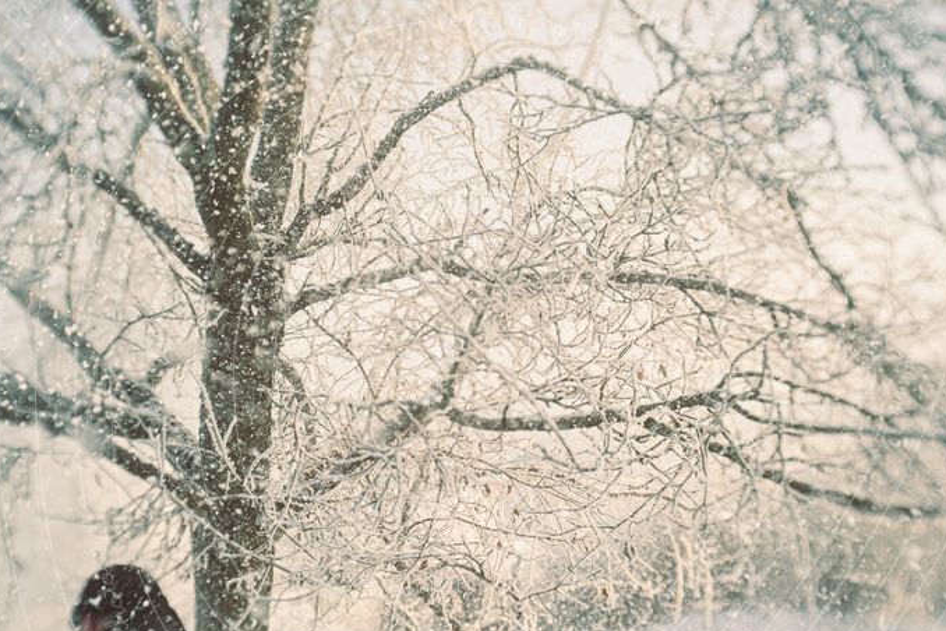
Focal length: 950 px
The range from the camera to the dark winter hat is 208 centimeters.
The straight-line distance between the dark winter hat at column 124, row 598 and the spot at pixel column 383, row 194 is 104 centimeters.
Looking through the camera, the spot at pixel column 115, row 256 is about 211 centimeters away.
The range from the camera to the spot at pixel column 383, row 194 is 202 centimeters.
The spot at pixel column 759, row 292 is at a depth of 209 centimeters.
